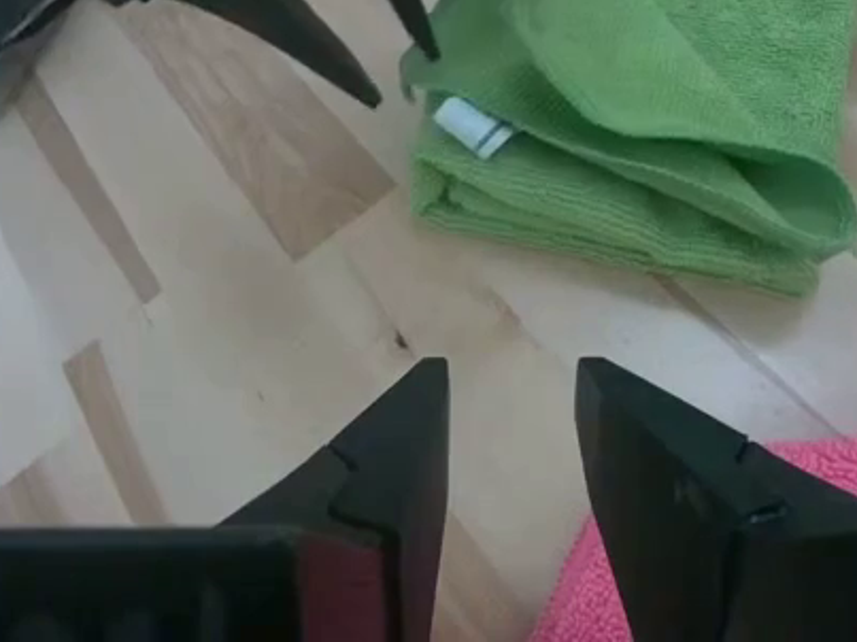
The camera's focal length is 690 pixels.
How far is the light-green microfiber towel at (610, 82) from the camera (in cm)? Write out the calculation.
Physical size: about 13.7 cm
Edge pixels: (402, 77), (842, 89)
Size in the image = sqrt((842 - 402)^2 + (89 - 77)^2) = 440 px
Distance = focal length * physical size / size in the image = 690 * 13.7 / 440 = 21.5 cm
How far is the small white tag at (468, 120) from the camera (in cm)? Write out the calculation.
Physical size: about 2.1 cm
Edge pixels: (445, 102), (500, 146)
Size in the image = sqrt((500 - 445)^2 + (146 - 102)^2) = 70 px
Distance = focal length * physical size / size in the image = 690 * 2.1 / 70 = 20.7 cm
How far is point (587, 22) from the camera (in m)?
0.21
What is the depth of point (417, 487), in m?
0.07
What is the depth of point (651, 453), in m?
0.08
